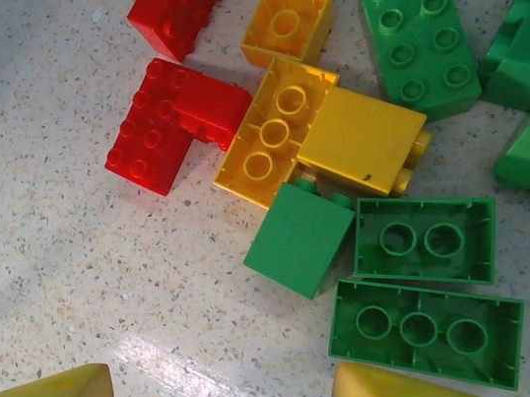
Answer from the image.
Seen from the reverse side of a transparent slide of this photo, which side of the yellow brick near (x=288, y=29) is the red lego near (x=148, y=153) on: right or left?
Right

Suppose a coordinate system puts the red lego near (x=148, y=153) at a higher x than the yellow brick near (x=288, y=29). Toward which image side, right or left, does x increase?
Left

